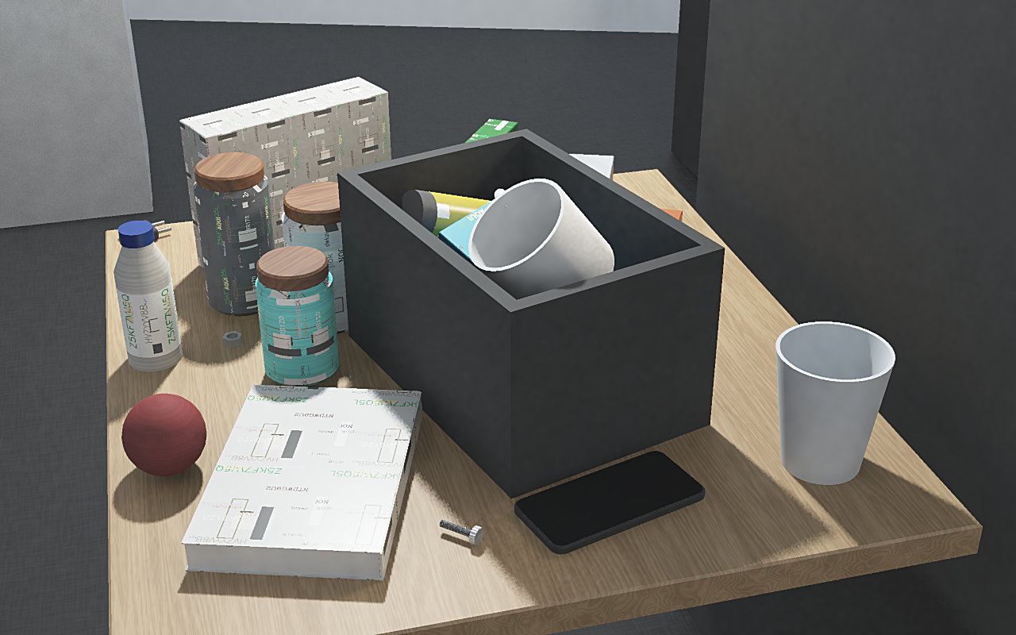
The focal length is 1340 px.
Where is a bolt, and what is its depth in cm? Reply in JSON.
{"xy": [471, 534], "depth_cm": 100.9}
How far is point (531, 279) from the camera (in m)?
1.038
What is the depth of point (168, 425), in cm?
105.8
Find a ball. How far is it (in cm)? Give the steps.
Position in the image: (163, 434)
Edges: (121, 434), (205, 434)
Apparent size = 205 − 121 = 84 px
Real size ≈ 6.5 cm
Distance = focal length × real size ÷ apparent size = 1340 × 6.5 ÷ 84 = 103.7 cm
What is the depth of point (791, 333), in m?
1.085
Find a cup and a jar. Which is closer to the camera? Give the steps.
Cup: pixel (827, 406), depth ≈ 103.3 cm
Jar: pixel (297, 316), depth ≈ 116.8 cm
Compare the depths: 103.3 < 116.8
Closer: cup
